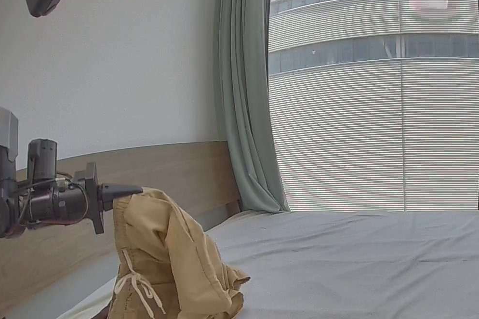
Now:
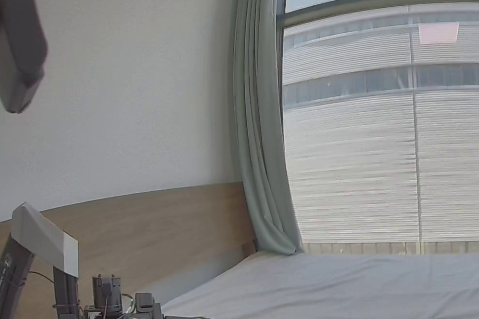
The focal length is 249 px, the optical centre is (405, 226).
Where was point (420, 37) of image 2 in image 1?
[410, 5]
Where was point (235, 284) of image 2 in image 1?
[220, 238]
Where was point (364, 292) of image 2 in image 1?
[348, 243]
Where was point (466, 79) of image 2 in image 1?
[455, 50]
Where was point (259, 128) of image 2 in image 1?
[247, 88]
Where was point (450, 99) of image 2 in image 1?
[438, 65]
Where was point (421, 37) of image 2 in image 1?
[411, 5]
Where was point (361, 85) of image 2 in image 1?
[350, 48]
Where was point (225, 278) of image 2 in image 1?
[210, 234]
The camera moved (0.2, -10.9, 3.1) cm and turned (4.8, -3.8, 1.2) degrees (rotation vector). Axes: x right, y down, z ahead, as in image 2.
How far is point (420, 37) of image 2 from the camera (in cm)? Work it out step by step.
Same point in image 1: (410, 5)
Lens distortion: too large to triangulate
Depth ≈ 133.4 cm
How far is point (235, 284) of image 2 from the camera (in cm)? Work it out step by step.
Same point in image 1: (220, 238)
Lens distortion: too large to triangulate
Depth ≈ 102.7 cm
